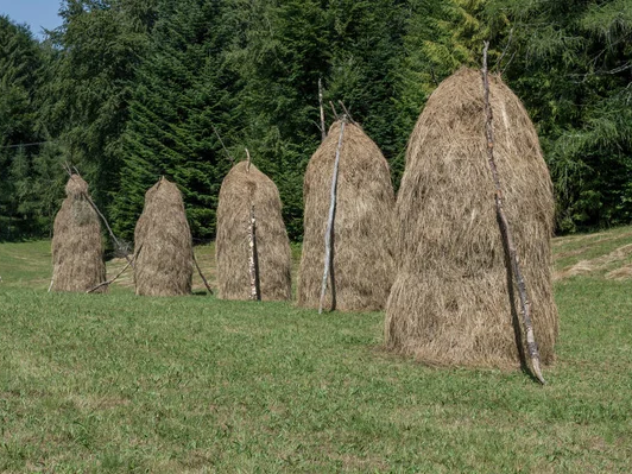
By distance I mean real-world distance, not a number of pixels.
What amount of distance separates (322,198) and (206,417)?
410 inches

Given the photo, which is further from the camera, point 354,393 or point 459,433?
point 354,393

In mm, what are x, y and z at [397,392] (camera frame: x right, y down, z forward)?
(911, 1742, 8759)

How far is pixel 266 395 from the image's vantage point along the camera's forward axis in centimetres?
839

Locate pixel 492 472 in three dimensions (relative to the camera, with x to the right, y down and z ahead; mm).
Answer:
(1420, 1893, 6286)

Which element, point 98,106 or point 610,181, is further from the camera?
point 98,106

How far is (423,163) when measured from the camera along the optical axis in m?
11.1

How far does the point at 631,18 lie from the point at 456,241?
2264 centimetres

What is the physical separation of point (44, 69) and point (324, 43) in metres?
45.9

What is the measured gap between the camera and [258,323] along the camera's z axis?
14160 mm

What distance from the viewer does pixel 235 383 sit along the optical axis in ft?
29.4

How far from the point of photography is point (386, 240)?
1730 cm

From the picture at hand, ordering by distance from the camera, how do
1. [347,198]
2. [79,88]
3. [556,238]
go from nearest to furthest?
[347,198]
[556,238]
[79,88]

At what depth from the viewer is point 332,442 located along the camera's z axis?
274 inches

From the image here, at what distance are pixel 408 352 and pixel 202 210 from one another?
125 ft

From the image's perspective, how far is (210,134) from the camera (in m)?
50.3

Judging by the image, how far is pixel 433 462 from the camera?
6473 mm

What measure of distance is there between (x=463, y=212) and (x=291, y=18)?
119 ft

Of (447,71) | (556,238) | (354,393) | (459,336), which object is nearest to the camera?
(354,393)

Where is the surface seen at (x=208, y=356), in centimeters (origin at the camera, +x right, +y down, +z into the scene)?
(-144, 161, 1052)

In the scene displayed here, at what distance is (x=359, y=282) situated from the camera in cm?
1703

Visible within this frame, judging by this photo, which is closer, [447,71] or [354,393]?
[354,393]

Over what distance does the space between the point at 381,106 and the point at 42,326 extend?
111 feet
